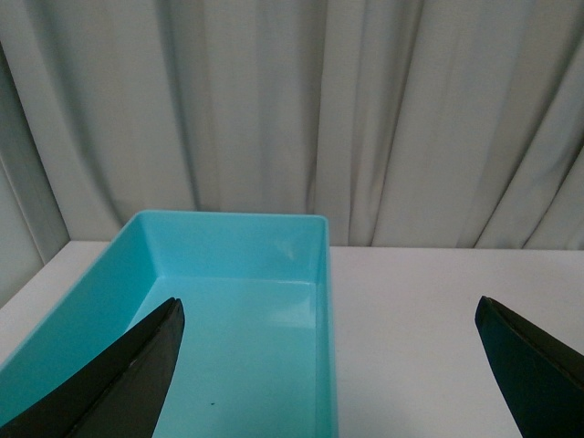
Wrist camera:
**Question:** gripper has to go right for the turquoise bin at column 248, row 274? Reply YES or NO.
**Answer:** NO

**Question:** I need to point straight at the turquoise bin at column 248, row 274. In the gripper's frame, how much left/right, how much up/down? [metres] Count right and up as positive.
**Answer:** -0.066, -0.232

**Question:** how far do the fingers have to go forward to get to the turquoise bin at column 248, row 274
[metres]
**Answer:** 0.312

